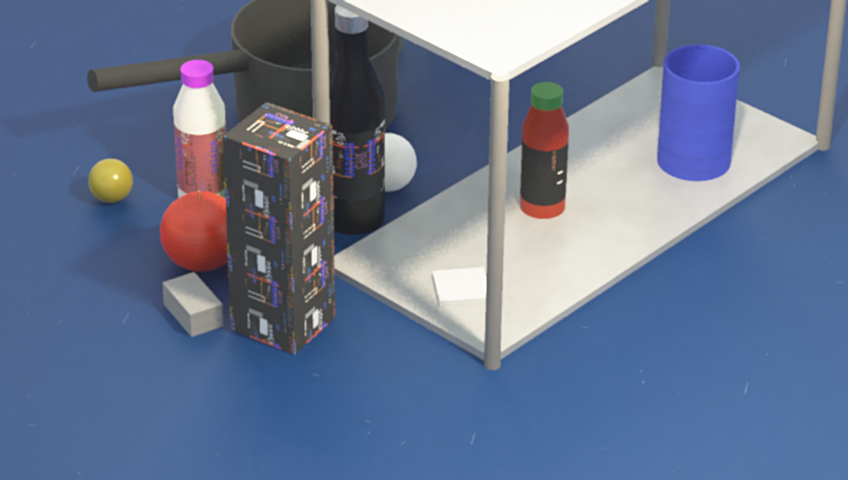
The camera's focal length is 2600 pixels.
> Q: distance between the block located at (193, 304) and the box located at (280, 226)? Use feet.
0.5 ft
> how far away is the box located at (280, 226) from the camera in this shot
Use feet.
7.4 ft
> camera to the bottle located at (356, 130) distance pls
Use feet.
7.9 ft
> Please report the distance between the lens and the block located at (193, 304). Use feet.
7.7 ft
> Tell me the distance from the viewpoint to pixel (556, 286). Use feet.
7.9 ft
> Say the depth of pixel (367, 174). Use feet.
8.0 ft
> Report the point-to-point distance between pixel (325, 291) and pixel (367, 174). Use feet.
0.5 ft
